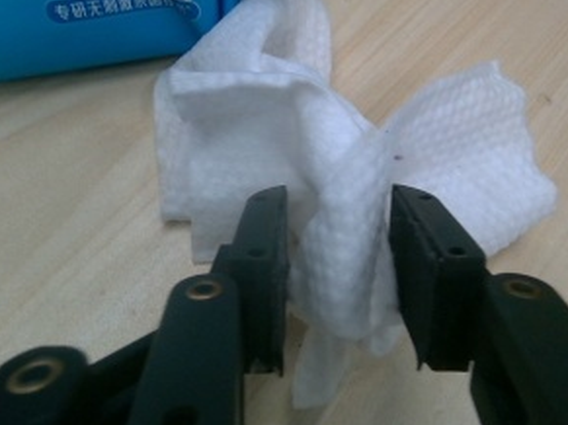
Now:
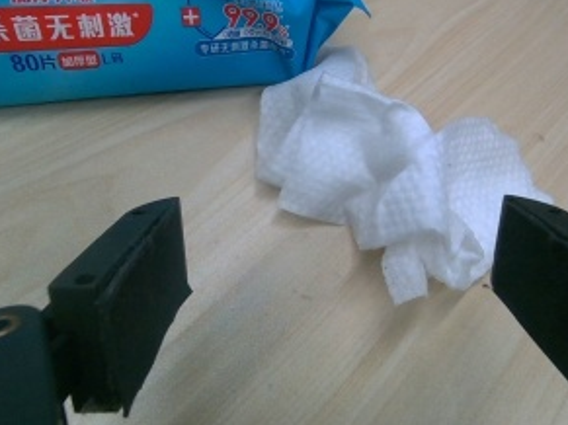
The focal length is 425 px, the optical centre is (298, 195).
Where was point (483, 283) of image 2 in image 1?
hidden
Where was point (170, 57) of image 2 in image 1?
[12, 28]
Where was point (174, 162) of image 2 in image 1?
[42, 180]
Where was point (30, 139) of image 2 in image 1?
out of view
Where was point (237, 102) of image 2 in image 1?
[136, 83]
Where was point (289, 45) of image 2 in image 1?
out of view
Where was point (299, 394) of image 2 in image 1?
out of view
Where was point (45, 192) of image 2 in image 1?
out of view
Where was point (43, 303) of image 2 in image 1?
out of view
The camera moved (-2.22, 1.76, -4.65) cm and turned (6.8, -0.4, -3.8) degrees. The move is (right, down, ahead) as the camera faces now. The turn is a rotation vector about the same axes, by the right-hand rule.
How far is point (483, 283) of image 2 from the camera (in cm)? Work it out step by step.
In image 1: hidden, so can't triangulate
Depth ≈ 16.5 cm
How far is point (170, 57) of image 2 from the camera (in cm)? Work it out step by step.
In image 1: (12, 28)
Lens distortion: small
With the camera's turn undone = (12, 28) rotated by (-6.8, 0.4, 3.8) degrees = (37, 67)
Shift in x = 37 − 170 = -133 px
Pixels from centre = 37 − 298 = -261 px
Depth = (focal length × move right − pixels from centre × move ahead) ÷ shift = (425 × (-2.22) − (-261) × (-4.65)) ÷ (-133) = (-943.5 − 1213.65) ÷ (-133) = -2157.15 ÷ (-133) = 16.2 cm
